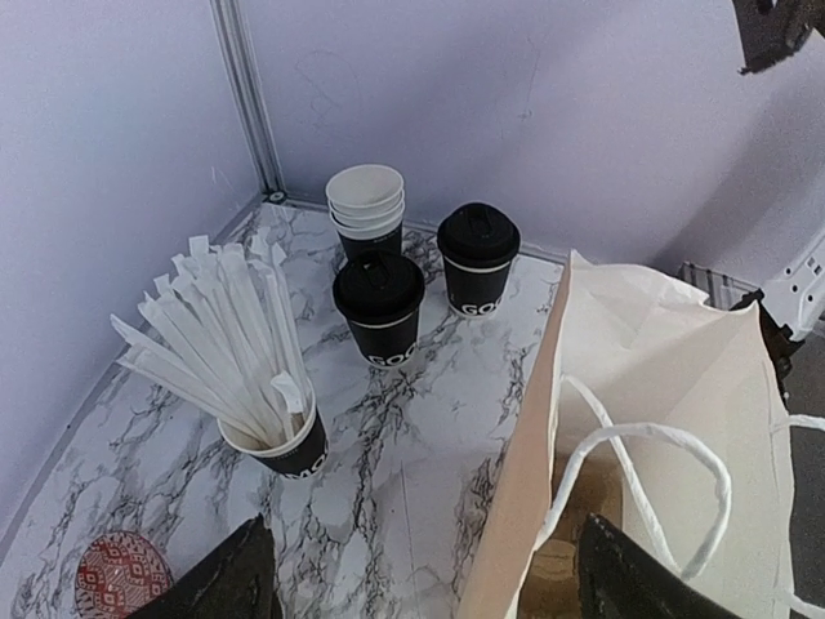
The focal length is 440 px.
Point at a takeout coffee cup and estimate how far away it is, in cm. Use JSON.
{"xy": [379, 286], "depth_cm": 40.2}
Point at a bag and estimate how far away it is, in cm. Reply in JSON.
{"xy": [658, 364], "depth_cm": 24.2}
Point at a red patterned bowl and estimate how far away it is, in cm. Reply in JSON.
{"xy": [121, 570], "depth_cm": 31.9}
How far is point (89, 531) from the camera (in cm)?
35.7
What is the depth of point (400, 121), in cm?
58.8
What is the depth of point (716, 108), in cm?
40.1
